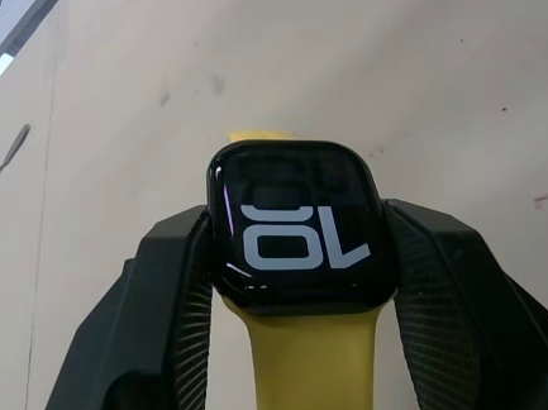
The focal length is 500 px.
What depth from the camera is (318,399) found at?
0.088 meters

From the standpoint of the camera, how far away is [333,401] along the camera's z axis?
0.290 ft

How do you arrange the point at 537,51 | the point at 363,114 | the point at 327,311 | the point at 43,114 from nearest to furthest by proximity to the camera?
the point at 327,311 → the point at 537,51 → the point at 363,114 → the point at 43,114

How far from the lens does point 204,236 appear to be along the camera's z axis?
87 millimetres

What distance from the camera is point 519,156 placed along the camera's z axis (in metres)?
0.152

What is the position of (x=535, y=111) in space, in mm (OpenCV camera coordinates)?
(80, -29, 153)

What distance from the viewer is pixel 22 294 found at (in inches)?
13.90

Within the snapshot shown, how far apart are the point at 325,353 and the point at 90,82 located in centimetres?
39.9

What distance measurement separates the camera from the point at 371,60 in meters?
0.208

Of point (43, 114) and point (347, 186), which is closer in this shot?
point (347, 186)

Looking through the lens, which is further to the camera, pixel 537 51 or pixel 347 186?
pixel 537 51

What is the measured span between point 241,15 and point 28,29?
0.780 metres

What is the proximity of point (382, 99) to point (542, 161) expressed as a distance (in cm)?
6.7

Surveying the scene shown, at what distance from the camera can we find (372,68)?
0.206 metres

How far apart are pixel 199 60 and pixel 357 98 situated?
0.453 ft

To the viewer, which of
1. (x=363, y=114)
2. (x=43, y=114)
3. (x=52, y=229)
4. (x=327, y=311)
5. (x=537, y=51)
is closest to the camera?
(x=327, y=311)

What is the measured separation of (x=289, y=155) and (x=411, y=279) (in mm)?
34

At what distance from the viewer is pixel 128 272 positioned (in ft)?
0.241

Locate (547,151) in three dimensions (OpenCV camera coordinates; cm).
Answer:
(8.0, -1.6, 14.7)

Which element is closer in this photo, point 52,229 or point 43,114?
point 52,229

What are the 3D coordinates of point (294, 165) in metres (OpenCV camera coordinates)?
(0.004, -0.008, 0.100)

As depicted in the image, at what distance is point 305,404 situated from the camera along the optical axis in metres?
0.088

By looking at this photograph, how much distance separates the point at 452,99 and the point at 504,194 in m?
0.042
